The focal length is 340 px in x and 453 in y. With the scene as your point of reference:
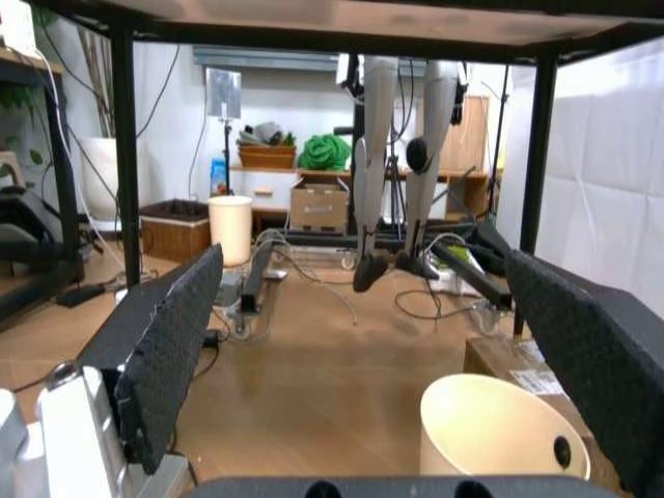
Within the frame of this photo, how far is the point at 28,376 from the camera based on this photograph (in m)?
1.00

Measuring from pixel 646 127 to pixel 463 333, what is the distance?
0.90m

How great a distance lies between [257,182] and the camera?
7.447 ft

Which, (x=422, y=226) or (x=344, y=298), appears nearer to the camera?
(x=422, y=226)

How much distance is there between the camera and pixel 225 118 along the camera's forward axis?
2.01 m

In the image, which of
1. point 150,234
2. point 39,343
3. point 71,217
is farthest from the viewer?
point 150,234

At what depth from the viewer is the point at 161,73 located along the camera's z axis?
8.032ft

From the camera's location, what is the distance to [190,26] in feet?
2.76

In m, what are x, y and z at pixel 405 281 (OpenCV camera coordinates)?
(0.413, 0.120, 1.822)

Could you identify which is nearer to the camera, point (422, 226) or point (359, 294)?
point (422, 226)

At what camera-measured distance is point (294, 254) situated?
2019mm

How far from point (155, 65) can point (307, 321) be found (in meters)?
2.00

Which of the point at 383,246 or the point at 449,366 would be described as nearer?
the point at 449,366

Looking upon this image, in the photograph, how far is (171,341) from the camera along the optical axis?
0.08 metres

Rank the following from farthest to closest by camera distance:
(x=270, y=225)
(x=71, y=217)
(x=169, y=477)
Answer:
1. (x=270, y=225)
2. (x=71, y=217)
3. (x=169, y=477)

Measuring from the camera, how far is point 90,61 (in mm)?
2127

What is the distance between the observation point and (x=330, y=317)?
142.5 cm

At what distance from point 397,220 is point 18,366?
5.950 ft

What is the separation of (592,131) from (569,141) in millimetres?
142

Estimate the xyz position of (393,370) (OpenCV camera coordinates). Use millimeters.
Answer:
(216, 296, 1118)

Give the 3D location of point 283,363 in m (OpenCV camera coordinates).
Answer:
(-0.149, 0.278, 1.121)

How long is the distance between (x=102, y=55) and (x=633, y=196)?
9.703 feet

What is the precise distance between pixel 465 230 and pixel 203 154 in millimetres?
1897
